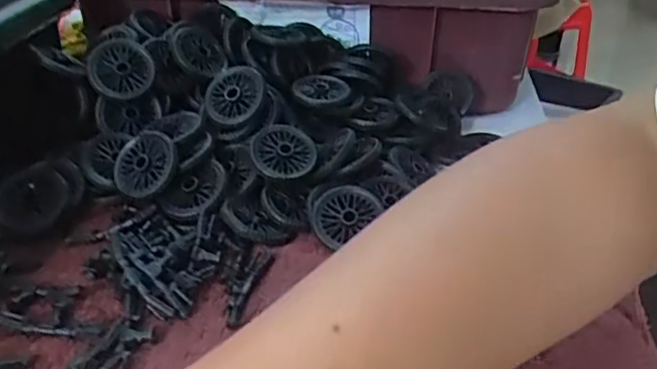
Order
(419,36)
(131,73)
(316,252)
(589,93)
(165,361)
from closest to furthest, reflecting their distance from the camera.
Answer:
(165,361), (316,252), (131,73), (419,36), (589,93)

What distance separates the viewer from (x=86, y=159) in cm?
34.0

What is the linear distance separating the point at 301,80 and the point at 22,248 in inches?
7.52

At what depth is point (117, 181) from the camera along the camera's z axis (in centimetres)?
33.3

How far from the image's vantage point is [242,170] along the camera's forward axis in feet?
1.13

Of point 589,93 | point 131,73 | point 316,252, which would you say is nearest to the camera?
point 316,252

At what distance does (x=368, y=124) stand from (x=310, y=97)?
0.04 metres

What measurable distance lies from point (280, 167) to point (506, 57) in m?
0.23

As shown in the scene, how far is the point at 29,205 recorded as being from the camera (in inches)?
12.62

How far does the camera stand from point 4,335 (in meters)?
0.26

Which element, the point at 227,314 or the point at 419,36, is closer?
the point at 227,314

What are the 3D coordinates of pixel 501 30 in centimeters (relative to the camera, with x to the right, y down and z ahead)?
(12.3, -10.9, 43.6)

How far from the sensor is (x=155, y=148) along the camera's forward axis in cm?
33.0

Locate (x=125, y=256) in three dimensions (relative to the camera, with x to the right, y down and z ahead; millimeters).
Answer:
(-93, 33, 281)

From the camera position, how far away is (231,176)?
340 mm

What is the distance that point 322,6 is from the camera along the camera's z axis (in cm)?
42.6

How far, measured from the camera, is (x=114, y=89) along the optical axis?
14.13 inches

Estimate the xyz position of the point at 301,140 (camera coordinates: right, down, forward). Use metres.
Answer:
(-0.015, -0.025, 0.350)

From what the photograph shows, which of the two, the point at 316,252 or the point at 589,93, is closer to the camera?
the point at 316,252

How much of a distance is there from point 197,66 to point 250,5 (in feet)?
0.26

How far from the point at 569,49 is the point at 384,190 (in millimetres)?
1919
